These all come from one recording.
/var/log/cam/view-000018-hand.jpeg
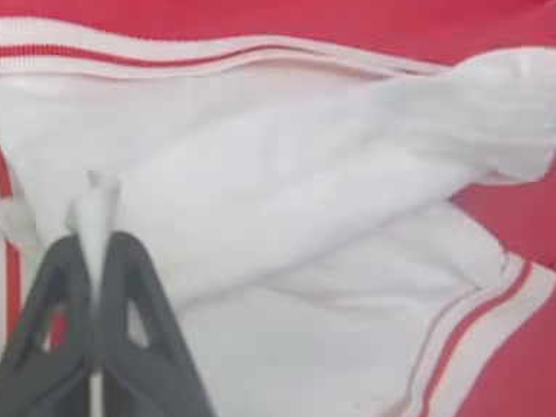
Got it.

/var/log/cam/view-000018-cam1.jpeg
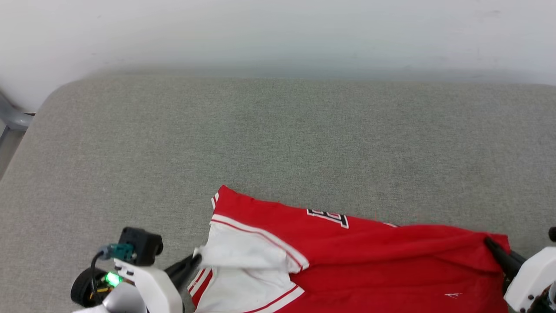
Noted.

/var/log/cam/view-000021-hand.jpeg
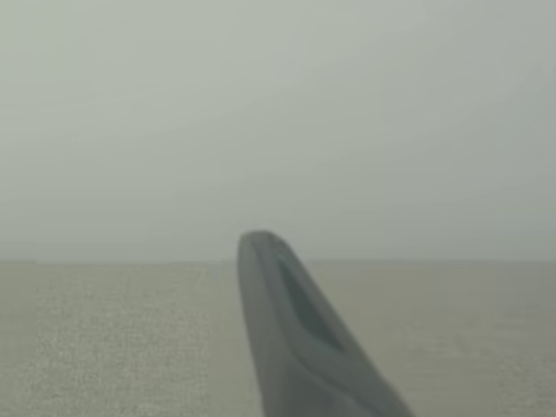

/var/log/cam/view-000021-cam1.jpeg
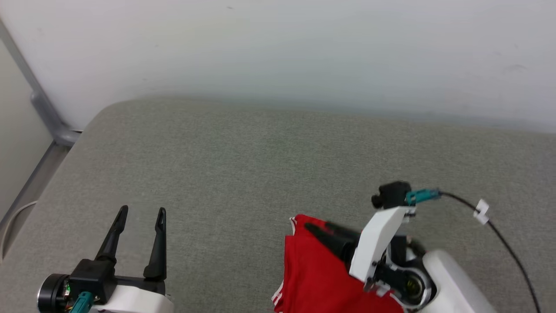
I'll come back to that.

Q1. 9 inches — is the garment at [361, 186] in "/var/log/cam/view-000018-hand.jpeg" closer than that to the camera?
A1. yes

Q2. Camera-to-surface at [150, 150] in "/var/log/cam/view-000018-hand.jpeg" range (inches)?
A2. 7 inches

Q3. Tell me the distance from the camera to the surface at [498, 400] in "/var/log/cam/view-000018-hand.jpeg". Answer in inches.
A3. 9 inches

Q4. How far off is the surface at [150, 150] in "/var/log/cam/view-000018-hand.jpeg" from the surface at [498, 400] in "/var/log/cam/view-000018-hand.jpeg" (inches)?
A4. 5 inches

